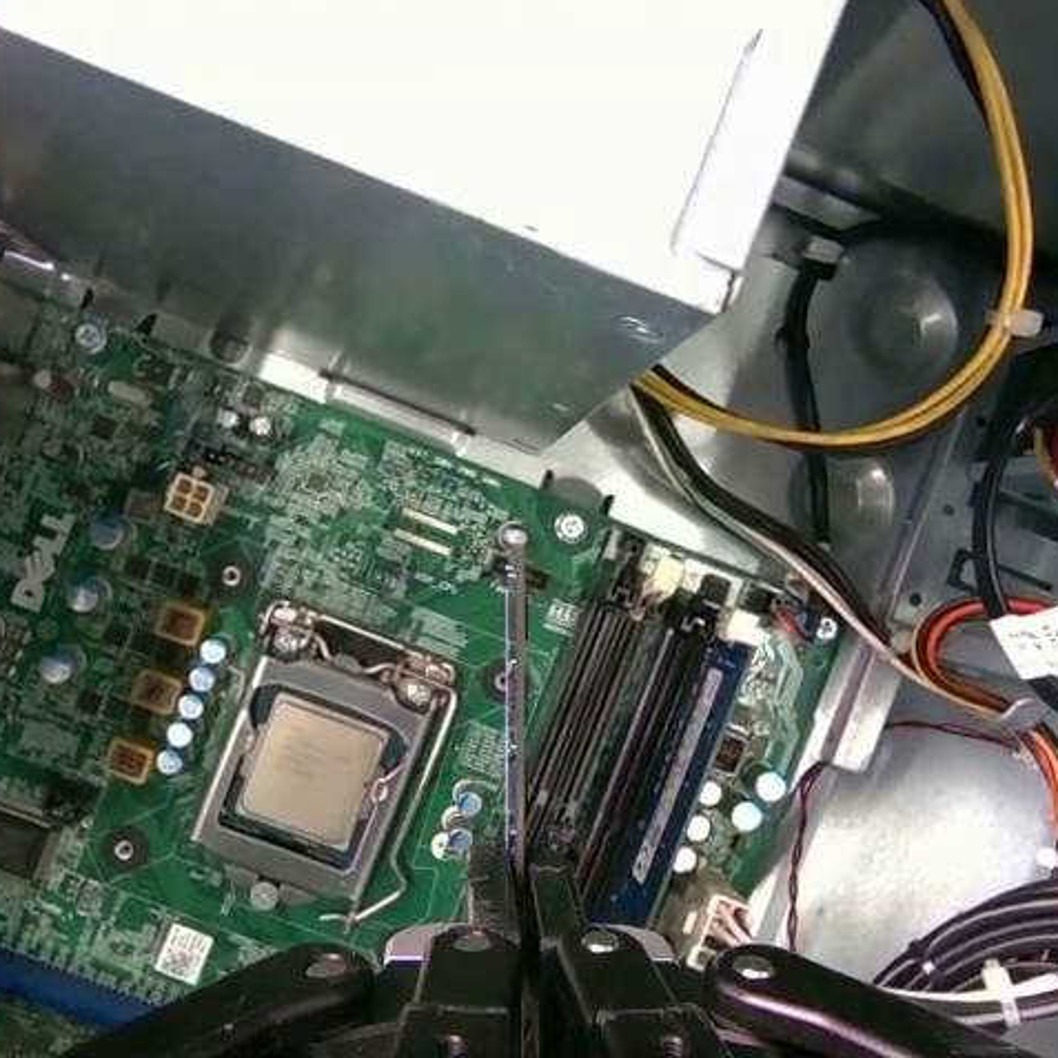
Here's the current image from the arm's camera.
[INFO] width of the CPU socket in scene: 1.8 in.
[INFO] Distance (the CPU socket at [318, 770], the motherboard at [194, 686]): 1.5 in.
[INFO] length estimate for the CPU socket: 2.6 in.
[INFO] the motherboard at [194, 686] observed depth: 8.5 in.
